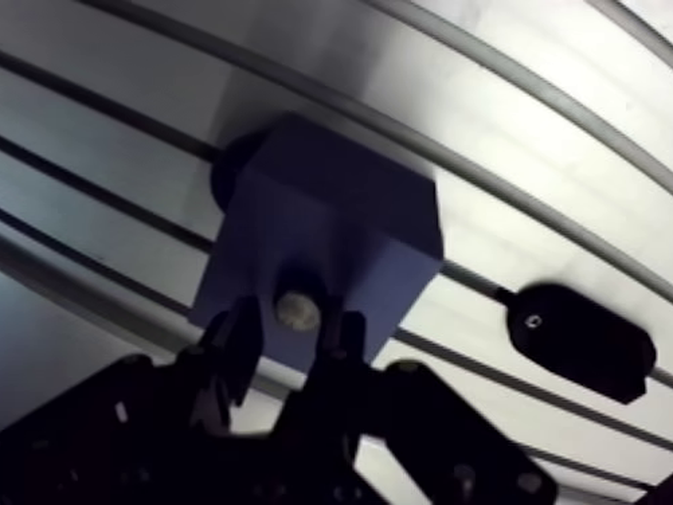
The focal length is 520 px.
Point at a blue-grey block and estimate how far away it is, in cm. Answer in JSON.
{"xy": [331, 216], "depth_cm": 17.0}
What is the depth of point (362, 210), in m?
0.176
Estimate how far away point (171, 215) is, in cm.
25.1
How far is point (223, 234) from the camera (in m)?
0.174
